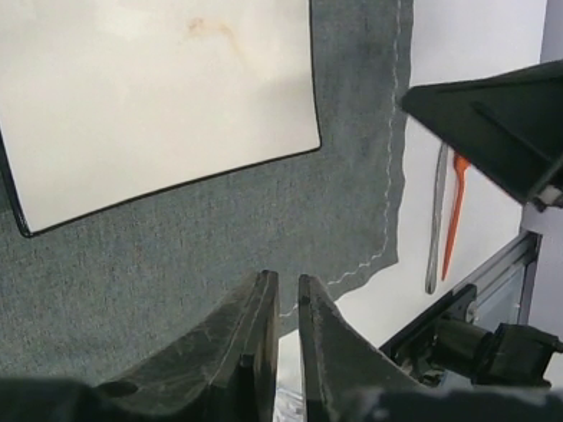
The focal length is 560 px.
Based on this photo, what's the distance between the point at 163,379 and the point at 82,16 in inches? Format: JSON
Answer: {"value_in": 9.6}
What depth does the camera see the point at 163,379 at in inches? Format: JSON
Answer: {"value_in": 3.1}
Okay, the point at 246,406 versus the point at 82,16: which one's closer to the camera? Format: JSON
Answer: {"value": "point at 246,406"}
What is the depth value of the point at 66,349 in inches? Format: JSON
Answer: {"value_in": 12.3}
